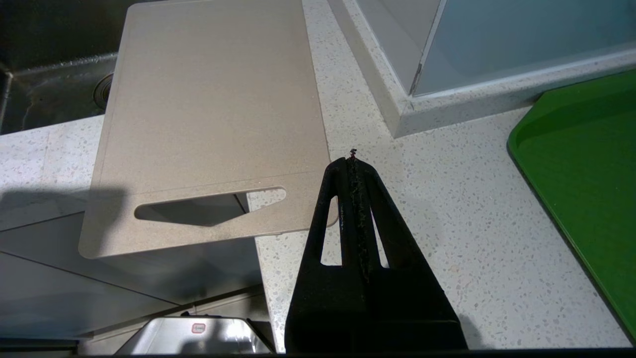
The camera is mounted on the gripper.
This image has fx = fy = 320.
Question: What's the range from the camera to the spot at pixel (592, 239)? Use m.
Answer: about 0.295m

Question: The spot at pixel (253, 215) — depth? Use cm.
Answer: about 31.8cm

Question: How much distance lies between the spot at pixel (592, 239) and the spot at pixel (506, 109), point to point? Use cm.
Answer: about 15.7cm

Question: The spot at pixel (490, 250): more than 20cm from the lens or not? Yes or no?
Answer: yes

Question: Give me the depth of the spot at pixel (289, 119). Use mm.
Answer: about 364mm

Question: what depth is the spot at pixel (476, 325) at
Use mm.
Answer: about 264mm

